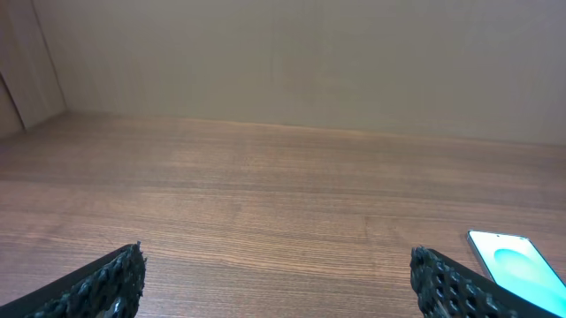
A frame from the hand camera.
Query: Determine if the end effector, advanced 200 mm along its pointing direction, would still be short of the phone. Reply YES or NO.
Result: NO
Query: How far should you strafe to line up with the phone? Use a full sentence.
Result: To be in line with the phone, the fingertips should slide 254 mm to the right.
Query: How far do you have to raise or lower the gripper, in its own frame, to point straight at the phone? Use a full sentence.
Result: The TCP, moving up or down in the tool frame to center on the phone, needs to go 167 mm down.
